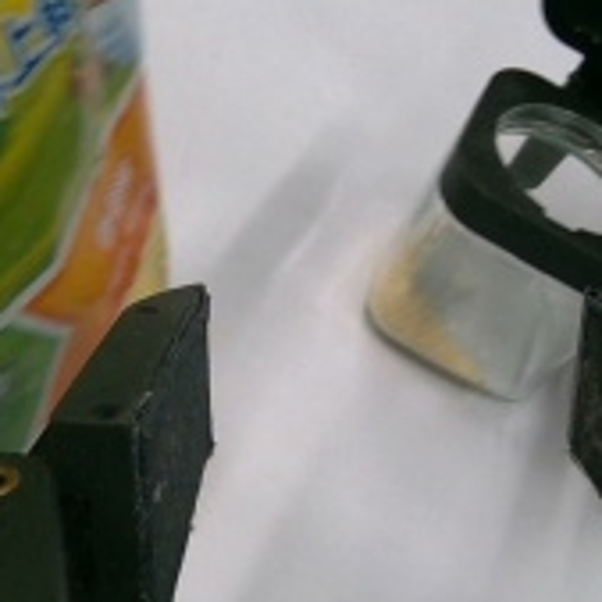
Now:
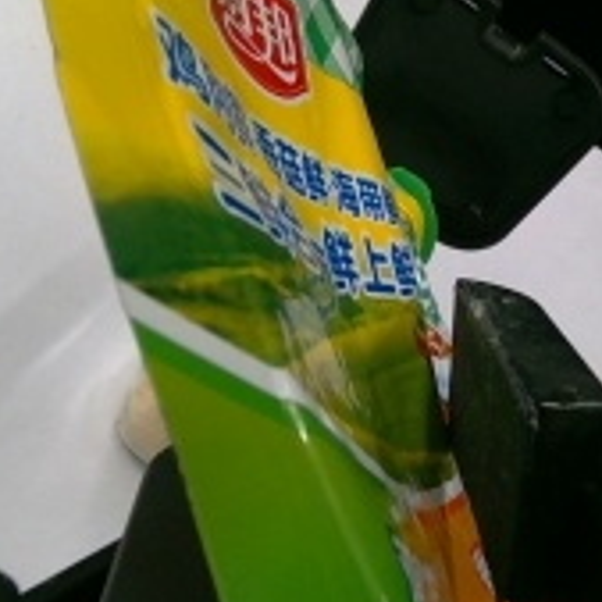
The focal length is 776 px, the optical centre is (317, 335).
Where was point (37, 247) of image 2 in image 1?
[258, 166]
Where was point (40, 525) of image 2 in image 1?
[322, 405]
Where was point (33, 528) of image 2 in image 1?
[316, 409]
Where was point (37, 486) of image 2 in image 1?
[310, 372]
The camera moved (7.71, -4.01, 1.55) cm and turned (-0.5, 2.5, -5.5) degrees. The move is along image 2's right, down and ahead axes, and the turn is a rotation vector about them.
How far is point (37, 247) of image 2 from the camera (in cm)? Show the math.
In image 1: (258, 166)
Lens distortion: small
With the camera's turn undone = (258, 166) rotated by (0.5, -2.5, 5.5) degrees = (241, 152)
Parallax in x = 241 - 37 = 204 px
Pixels from centre = 241 - 317 = -76 px
Depth = (focal length * move right - pixels from centre * move ahead) / parallax = (776 * 7.71 - (-76) * 1.55) / 204 = (5982.96 - (-117.8)) / 204 = 6100.76 / 204 = 29.9 cm
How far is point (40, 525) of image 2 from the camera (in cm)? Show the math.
In image 1: (322, 405)
Lens distortion: small
With the camera's turn undone = (322, 405) rotated by (0.5, -2.5, 5.5) degrees = (282, 397)
Parallax in x = 282 - 40 = 242 px
Pixels from centre = 282 - 317 = -35 px
Depth = (focal length * move right - pixels from centre * move ahead) / parallax = (776 * 7.71 - (-35) * 1.55) / 242 = (5982.96 - (-54.25)) / 242 = 6037.21 / 242 = 24.9 cm
